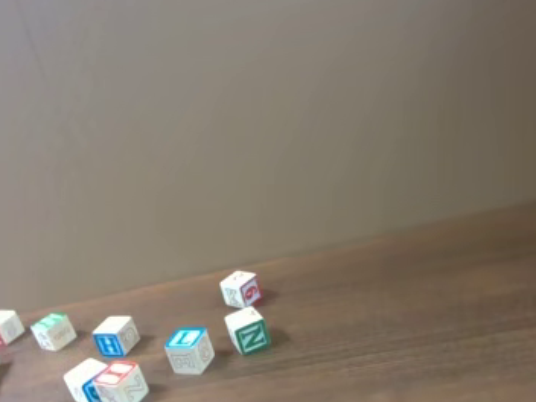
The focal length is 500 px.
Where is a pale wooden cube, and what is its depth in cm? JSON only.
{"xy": [78, 378], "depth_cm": 42.7}
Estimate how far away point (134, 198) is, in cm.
61.1
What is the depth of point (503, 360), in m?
0.376
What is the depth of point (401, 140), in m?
0.595
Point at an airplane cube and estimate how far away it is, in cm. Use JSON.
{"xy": [189, 352], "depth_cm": 43.6}
